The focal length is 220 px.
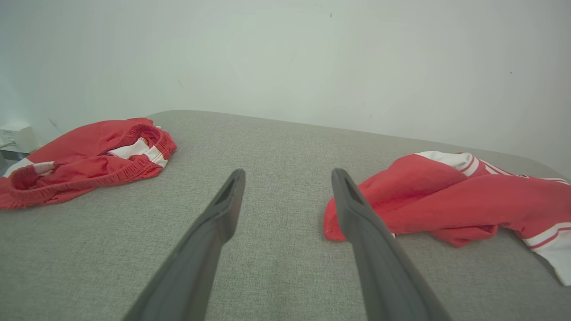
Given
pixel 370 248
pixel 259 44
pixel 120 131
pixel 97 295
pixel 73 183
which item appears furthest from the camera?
pixel 259 44

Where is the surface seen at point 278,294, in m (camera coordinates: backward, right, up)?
(-0.192, -0.006, -0.111)

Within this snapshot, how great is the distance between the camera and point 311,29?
1.875ft

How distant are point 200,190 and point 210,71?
1.602ft

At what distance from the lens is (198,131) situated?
40.6cm

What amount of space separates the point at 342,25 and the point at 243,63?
11.35 inches

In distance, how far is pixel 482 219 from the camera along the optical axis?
0.235m

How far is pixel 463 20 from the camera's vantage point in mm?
550

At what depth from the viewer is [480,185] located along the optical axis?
0.856ft

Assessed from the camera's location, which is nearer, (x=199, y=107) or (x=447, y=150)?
(x=447, y=150)

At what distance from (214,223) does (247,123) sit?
1.349 feet

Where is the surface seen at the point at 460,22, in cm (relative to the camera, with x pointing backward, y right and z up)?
(-55.3, 47.1, 40.1)

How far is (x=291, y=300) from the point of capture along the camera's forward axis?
0.190 meters

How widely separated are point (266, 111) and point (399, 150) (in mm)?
409

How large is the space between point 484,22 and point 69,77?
1223mm

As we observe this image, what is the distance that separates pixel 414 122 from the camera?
2.281 feet

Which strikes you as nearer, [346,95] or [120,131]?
[120,131]

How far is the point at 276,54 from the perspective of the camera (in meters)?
0.604

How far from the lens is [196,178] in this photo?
288mm

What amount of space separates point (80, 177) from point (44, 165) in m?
0.049

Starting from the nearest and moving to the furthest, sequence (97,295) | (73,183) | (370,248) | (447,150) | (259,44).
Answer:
(370,248) < (97,295) < (73,183) < (447,150) < (259,44)

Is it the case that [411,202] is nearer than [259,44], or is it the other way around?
[411,202]

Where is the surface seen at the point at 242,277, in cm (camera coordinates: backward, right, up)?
(-19.8, -4.0, -9.9)
